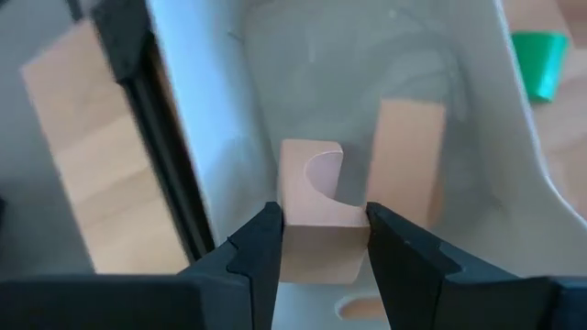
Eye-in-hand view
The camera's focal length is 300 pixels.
Sweeping the green cylinder near 541,46 closer to the wood block near 326,225: fingers go on which side of the green cylinder near 541,46, left or right, in the camera view? Answer in JSON.
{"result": "right"}
If the photo were cut along a vertical line running between the wood block near 326,225 and the green cylinder near 541,46, which piece would hold the wood block near 326,225, the right or left one? Answer in JSON.
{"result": "left"}
If you crop this photo from the bottom edge upward, is the wood block near 326,225 the last of the two to be cut away, compared with the green cylinder near 541,46? Answer in JSON.
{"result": "no"}
